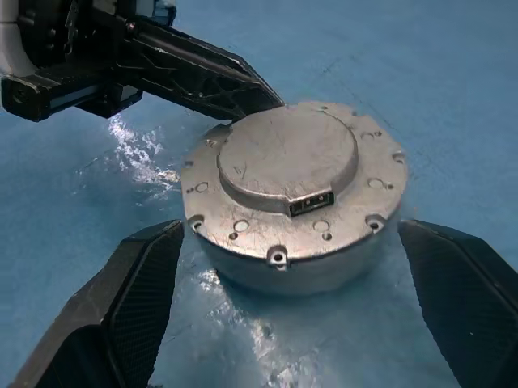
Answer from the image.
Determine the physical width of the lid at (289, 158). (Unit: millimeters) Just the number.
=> 81
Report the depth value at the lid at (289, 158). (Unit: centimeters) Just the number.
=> 12
